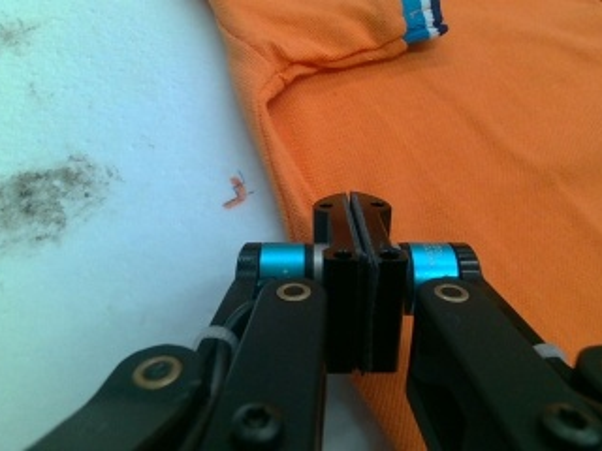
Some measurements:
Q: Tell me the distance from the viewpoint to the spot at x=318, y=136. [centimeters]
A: The spot at x=318, y=136 sits about 12.9 cm away.
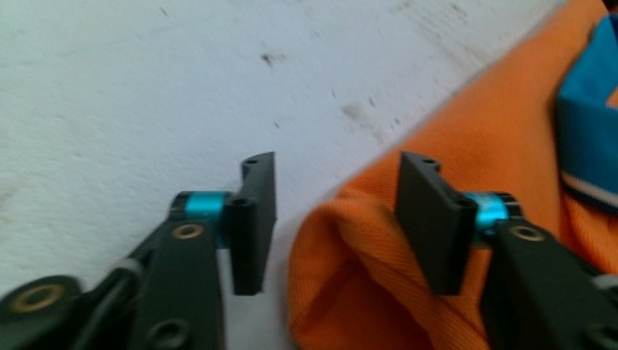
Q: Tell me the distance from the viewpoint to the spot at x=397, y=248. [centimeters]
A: The spot at x=397, y=248 sits about 9.2 cm away.
